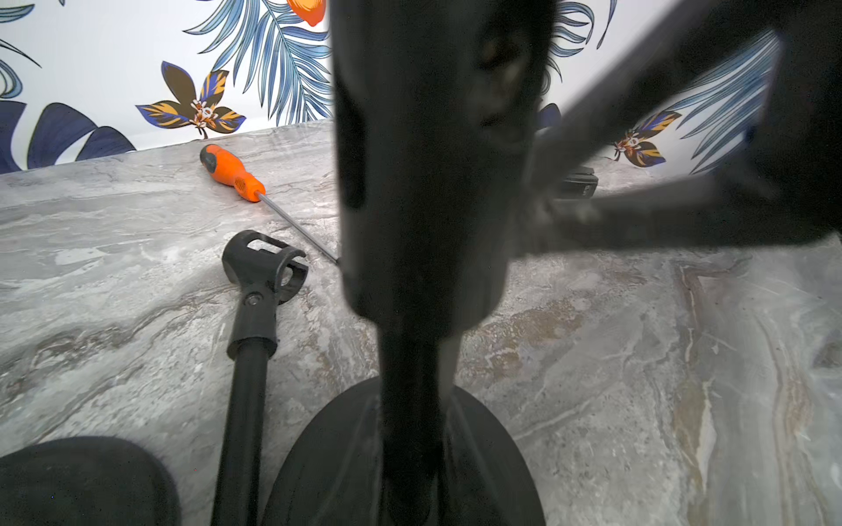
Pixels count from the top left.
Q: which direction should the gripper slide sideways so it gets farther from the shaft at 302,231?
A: right
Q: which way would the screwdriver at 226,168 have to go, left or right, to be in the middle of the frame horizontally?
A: right
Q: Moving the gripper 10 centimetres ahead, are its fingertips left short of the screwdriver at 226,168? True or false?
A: true
